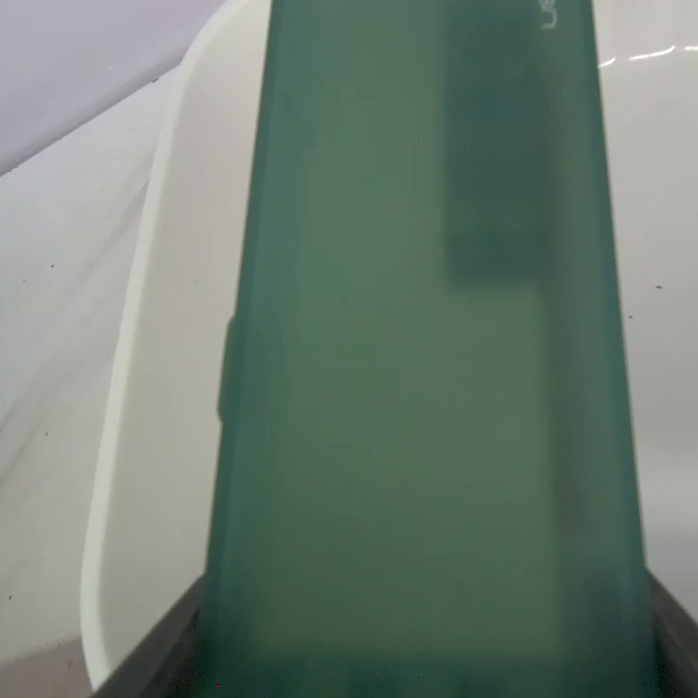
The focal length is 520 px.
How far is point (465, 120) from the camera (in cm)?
10.0
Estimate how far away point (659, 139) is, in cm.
20.0
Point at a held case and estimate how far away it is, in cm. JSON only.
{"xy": [421, 334], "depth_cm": 9.0}
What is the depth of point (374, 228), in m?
0.10
